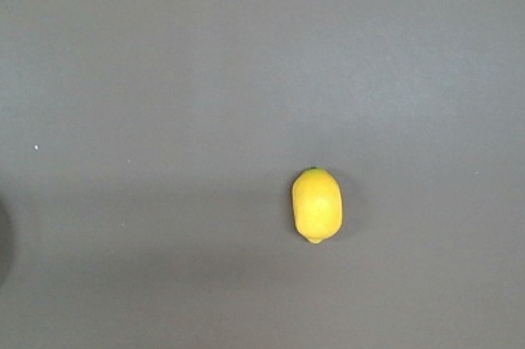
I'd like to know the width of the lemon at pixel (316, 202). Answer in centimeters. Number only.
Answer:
6.1
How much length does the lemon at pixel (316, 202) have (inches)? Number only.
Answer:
3.5
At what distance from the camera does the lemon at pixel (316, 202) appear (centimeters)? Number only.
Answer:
58.2
